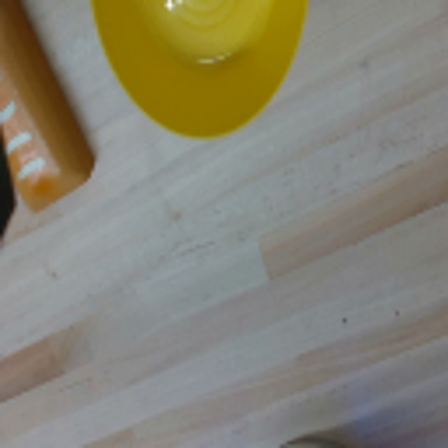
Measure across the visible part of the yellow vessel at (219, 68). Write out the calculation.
Actual span: about 10.3 cm
Edge pixels: (113, 68), (288, 68)
Apparent span = 288 - 113 = 175 px
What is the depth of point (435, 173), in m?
0.316
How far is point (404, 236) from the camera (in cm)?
33.8
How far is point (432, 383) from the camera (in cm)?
39.9
